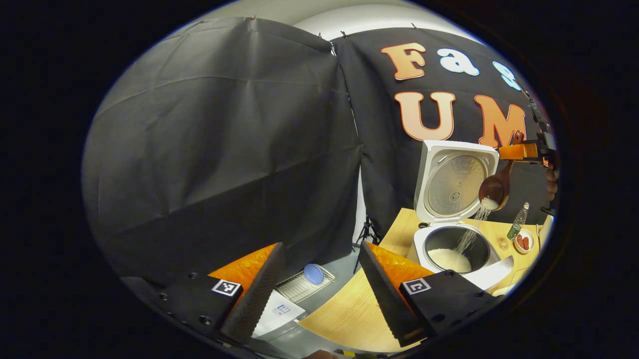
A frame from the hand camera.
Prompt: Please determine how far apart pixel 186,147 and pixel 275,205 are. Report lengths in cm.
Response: 37.0 centimetres

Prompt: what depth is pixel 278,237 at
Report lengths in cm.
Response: 58.9 centimetres

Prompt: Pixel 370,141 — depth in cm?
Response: 92.8 centimetres

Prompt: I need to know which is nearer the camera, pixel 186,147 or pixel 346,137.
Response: Pixel 186,147

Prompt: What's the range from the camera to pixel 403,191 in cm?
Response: 89.8 centimetres

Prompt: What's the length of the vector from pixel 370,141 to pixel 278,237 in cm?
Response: 80.1 centimetres

